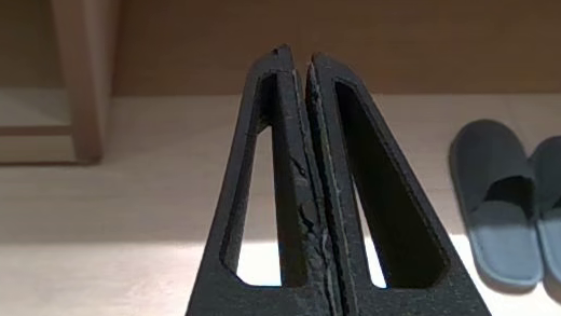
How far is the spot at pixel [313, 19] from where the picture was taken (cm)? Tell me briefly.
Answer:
118.9 centimetres from the camera.
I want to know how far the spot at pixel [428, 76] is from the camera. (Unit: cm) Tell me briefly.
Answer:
Roughly 112.0 centimetres.
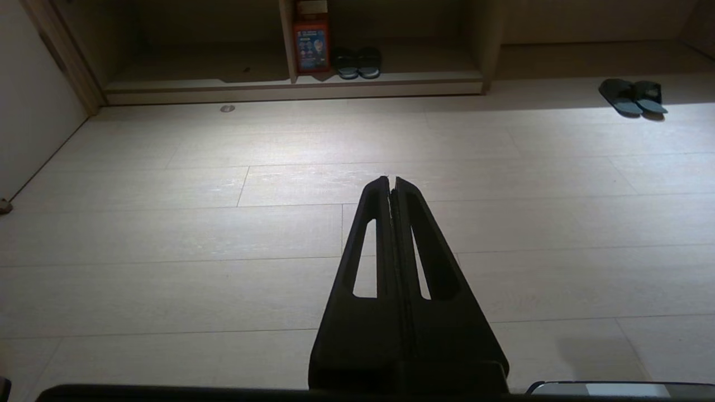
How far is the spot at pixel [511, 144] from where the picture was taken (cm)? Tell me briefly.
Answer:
128.5 centimetres from the camera.
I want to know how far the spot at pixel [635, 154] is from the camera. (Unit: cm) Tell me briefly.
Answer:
Roughly 122.7 centimetres.
